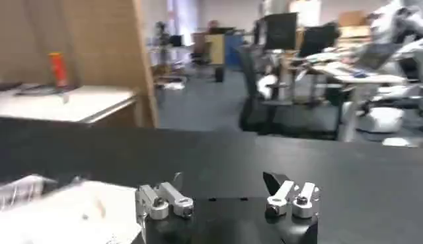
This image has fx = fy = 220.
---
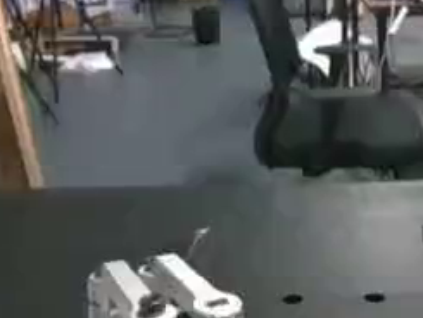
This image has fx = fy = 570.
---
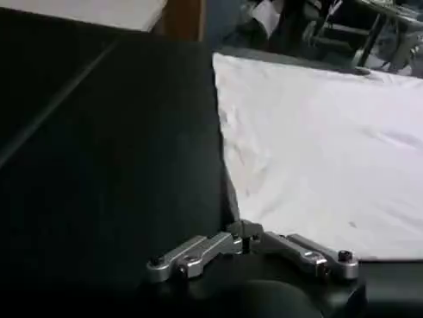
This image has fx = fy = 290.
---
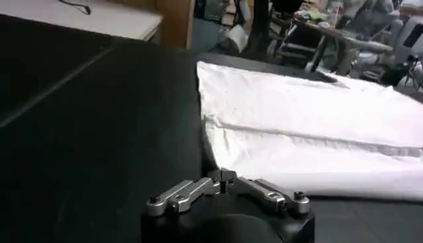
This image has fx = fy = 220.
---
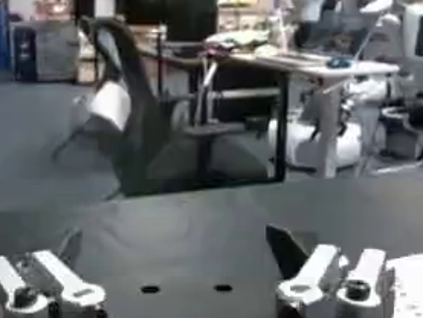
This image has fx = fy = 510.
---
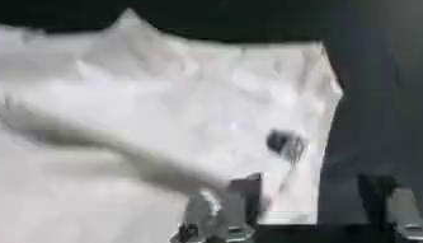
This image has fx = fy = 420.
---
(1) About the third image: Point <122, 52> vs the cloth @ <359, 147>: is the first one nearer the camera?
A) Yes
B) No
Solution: B)
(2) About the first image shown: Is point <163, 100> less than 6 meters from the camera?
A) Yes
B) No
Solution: A)
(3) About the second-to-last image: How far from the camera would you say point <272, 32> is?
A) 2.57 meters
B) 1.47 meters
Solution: A)
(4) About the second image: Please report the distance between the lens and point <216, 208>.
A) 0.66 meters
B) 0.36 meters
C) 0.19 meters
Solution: A)
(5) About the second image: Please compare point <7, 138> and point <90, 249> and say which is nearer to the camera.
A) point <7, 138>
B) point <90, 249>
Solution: B)
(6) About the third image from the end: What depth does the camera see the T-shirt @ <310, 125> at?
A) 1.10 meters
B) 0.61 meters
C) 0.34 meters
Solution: C)
